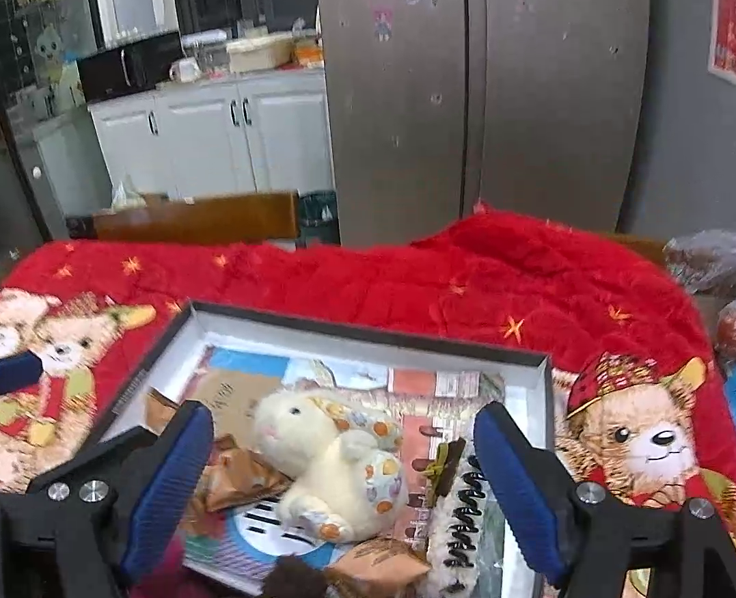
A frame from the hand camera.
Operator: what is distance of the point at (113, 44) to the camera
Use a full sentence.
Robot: Relative to the camera, the point at (113, 44) sits at a depth of 146.3 cm.
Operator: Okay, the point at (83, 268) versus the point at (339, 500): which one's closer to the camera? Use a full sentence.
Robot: Looking at the point at (83, 268) and the point at (339, 500), what sits nearer the lens is the point at (339, 500).
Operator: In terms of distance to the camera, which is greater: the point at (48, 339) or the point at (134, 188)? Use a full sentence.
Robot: Depth comparison of the point at (48, 339) and the point at (134, 188): the farther is the point at (134, 188).
